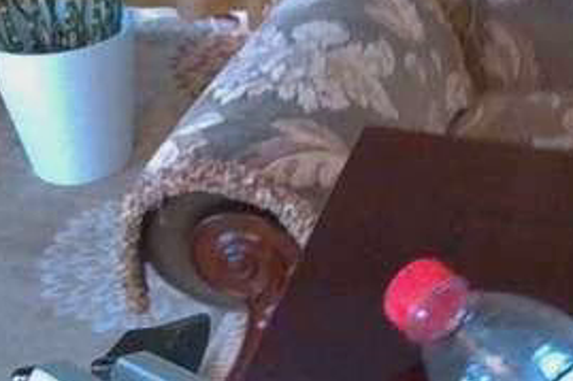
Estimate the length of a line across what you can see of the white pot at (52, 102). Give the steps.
Physical size ≈ 27.5 cm
Endpoints: (7, 108), (136, 92)
Apparent size = sqrt((136 - 7)^2 + (108 - 92)^2) = 130 px
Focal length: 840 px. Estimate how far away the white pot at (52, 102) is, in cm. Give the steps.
Depth = focal length * physical size / apparent size = 840 * 27.5 / 130 = 177.7 cm
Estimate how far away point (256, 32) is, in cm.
118.5
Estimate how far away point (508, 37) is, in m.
1.358
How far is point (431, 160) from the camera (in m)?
0.500
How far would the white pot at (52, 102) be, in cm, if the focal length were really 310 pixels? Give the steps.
Depth = focal length * physical size / apparent size = 310 * 27.5 / 130 = 65.6 cm
